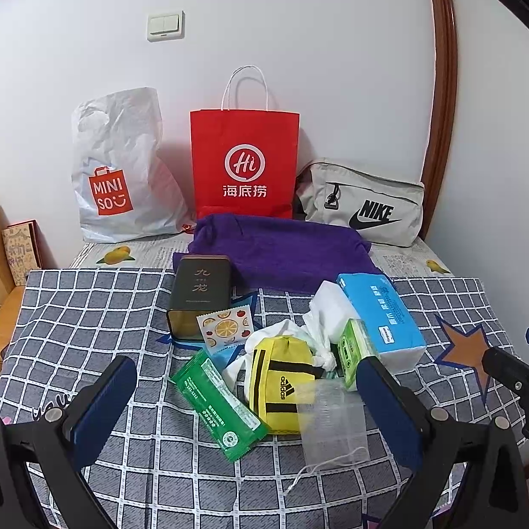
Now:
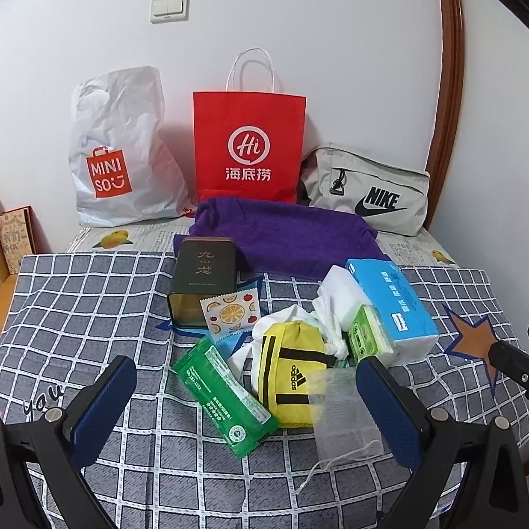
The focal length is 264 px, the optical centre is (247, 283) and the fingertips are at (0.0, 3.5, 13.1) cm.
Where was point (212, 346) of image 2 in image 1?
[208, 358]
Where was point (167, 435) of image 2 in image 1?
[165, 439]
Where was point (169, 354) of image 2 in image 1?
[168, 366]
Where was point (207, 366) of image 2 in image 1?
[202, 377]
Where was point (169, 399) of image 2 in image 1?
[167, 407]
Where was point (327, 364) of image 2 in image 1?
[315, 375]
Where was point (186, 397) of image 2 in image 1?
[183, 405]
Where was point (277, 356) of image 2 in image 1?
[267, 369]
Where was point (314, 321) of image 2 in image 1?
[304, 335]
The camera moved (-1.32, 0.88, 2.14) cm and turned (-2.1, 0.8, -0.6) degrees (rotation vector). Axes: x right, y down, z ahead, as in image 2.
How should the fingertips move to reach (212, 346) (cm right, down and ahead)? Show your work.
In image 1: (208, 358)
Lens distortion: small
Without the rotation = (208, 358) rotated by (2.1, -0.8, 0.6) degrees = (204, 347)
Shift in x = 204 − 212 = -8 px, too small to triangulate
Depth by eye ≈ 27.3 cm
Right of the camera ≈ -3.7 cm
Down from the camera ≈ 6.7 cm
From the fingertips = (right, down, depth) − fingertips = (-3.7, 6.7, 27.3) − (0.0, 3.5, 13.1) = (-3.7, 3.2, 14.2) cm
Would closing now pinch that exact spot? no
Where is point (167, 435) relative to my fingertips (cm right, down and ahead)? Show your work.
In image 1: (165, 439)
Lens distortion: too large to triangulate
Depth by eye ≈ 21.2 cm
Right of the camera ≈ -7.6 cm
Down from the camera ≈ 14.5 cm
From the fingertips = (right, down, depth) − fingertips = (-7.6, 14.5, 21.2) − (0.0, 3.5, 13.1) = (-7.6, 11.0, 8.1) cm
Would closing now pinch that exact spot? no
